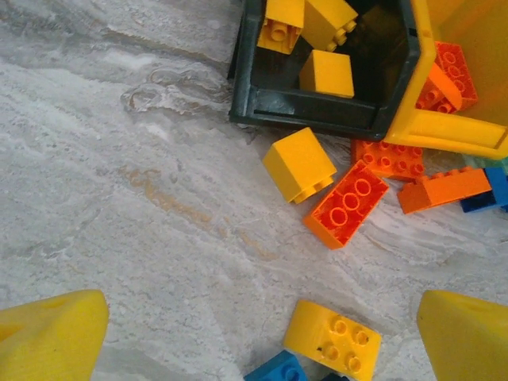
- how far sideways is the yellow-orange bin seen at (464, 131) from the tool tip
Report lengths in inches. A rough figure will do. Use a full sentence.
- The lateral shift required before the jaws line up with the yellow-orange bin seen at (464, 131) is 6 in right.
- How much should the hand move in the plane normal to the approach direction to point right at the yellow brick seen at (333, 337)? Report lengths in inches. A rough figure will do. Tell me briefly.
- Shift 2 in right and 4 in down.
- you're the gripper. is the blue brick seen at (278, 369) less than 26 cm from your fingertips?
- Yes
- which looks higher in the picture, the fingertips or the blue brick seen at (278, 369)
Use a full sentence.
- The fingertips are higher in the picture.
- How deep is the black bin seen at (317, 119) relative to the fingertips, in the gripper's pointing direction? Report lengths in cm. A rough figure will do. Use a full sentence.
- Only counting the approach direction, the black bin seen at (317, 119) is forward of the fingertip plane by 16 cm.
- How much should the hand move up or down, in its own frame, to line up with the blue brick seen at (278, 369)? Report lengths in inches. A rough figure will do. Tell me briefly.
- Move 4 in down.
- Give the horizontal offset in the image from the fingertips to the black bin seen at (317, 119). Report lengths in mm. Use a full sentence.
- The lateral move that lines the hand up with the black bin seen at (317, 119) is 40 mm right.
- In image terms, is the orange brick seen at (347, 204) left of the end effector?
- No
